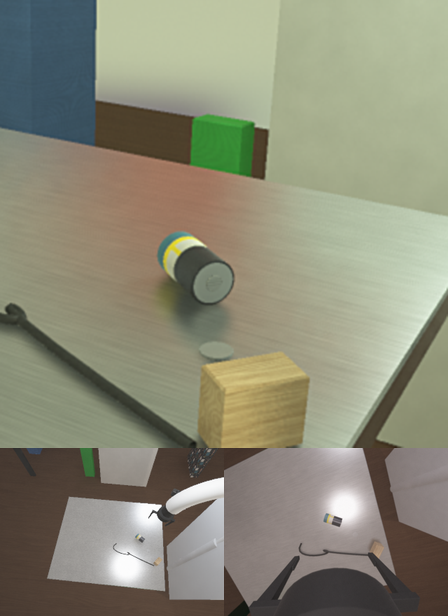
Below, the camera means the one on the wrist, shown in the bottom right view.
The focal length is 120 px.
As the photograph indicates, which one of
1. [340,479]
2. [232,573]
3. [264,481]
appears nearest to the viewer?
[340,479]

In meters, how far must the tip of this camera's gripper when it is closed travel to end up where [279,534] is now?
0.394

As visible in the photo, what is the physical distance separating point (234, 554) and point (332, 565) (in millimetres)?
442

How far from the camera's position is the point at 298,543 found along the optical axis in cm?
47.4

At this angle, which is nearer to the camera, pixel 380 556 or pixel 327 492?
pixel 327 492

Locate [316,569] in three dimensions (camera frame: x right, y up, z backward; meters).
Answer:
(-0.082, -0.157, -0.495)

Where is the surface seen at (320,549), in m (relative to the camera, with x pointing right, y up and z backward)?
(-0.064, -0.069, -0.470)

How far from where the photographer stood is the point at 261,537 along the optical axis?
0.487 m

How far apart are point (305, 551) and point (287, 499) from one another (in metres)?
0.213

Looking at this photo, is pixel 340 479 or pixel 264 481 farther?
pixel 264 481

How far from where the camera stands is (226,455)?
1316 millimetres

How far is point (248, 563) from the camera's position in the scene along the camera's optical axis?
0.528 metres

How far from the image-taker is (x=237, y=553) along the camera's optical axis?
0.522 meters

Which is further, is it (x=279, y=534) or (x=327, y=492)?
(x=279, y=534)

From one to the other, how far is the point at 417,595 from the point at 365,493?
365mm

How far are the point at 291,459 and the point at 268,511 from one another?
208 mm

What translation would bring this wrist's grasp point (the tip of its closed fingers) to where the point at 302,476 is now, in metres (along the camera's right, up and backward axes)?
(-0.112, 0.221, -0.256)

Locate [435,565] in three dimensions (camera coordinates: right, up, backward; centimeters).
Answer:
(114.2, -38.7, -134.9)

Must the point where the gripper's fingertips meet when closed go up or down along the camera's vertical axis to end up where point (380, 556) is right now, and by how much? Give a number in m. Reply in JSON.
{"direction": "down", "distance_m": 0.062}

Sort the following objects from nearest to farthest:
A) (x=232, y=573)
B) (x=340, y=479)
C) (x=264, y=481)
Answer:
1. (x=340, y=479)
2. (x=264, y=481)
3. (x=232, y=573)

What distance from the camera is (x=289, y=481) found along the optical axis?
418mm

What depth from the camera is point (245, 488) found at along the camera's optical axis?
443 millimetres

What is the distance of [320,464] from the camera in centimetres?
39.2

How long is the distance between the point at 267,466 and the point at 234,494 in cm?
17.6

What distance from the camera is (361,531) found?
432 mm

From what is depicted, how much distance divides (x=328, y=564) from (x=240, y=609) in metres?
1.950
